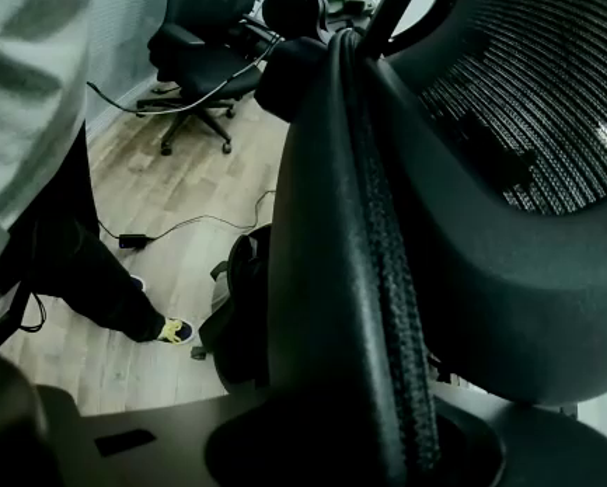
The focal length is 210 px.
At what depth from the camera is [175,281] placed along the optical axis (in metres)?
0.92

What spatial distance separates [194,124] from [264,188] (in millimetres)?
650

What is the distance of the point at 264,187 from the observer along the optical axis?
1.38 metres

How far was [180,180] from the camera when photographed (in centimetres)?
112.0

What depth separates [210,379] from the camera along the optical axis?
2.613ft

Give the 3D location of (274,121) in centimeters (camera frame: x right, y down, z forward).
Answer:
(-27.7, -101.4, 170.9)

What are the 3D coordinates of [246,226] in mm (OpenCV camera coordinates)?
(-320, -95, 1207)

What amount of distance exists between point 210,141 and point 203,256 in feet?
2.52

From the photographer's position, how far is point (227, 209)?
1.19 meters

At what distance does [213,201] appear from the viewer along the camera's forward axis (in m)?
1.17

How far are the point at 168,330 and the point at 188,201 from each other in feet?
2.10

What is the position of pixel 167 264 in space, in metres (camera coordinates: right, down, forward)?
(-0.627, 0.083, 0.937)

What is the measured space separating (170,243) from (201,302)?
0.31 metres

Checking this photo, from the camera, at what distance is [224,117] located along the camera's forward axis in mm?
1455

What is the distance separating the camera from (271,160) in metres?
1.50

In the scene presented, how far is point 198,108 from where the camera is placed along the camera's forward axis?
1.21 m
